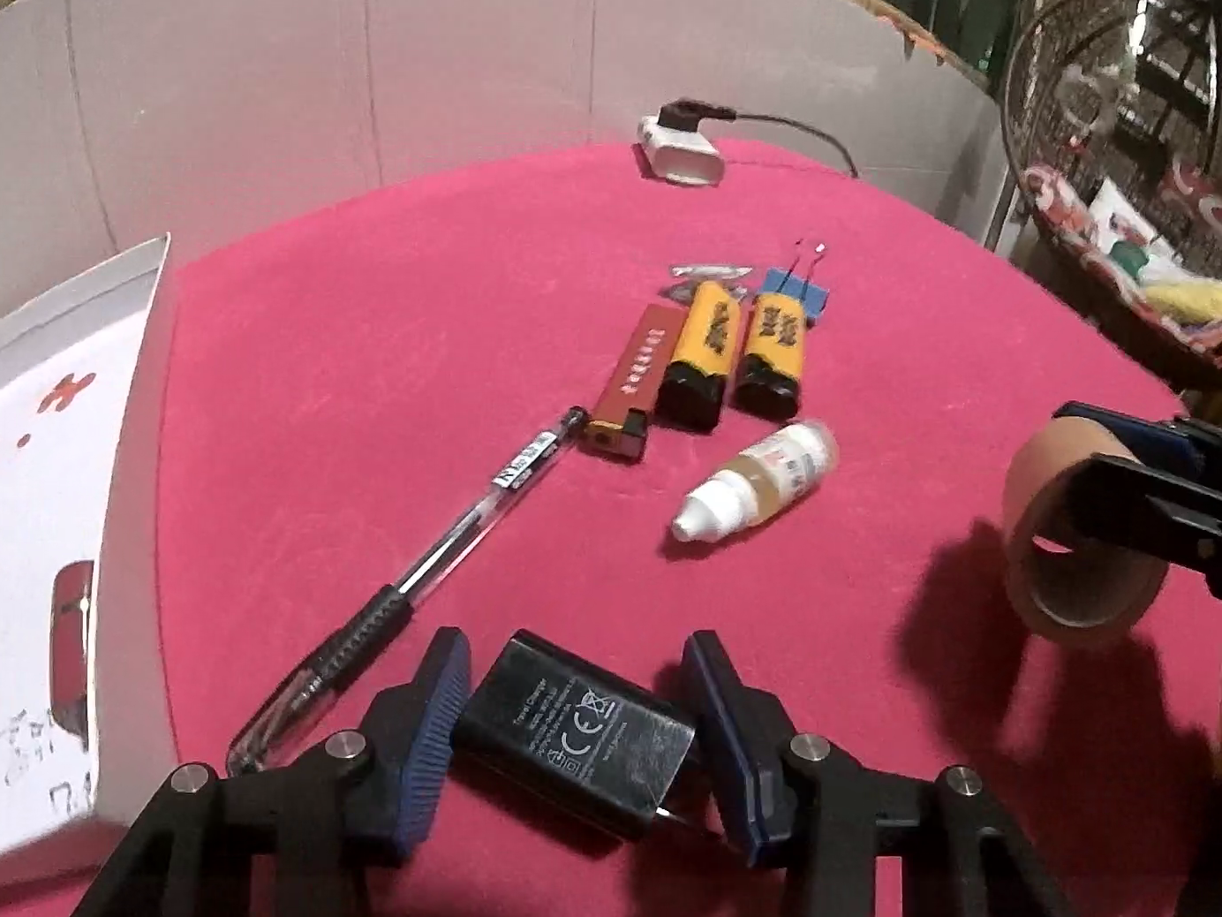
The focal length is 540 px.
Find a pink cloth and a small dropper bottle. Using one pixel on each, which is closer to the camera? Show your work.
Pink cloth: pixel (847, 379), depth ≈ 20.2 cm
Small dropper bottle: pixel (758, 481), depth ≈ 14.4 cm
Compare the depths: 14.4 < 20.2
Closer: small dropper bottle
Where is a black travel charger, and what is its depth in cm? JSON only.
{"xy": [577, 732], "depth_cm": 9.5}
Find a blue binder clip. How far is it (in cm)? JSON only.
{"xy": [798, 291], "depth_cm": 22.8}
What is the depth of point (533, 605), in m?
0.138
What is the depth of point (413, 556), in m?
0.145
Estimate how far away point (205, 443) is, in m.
0.169
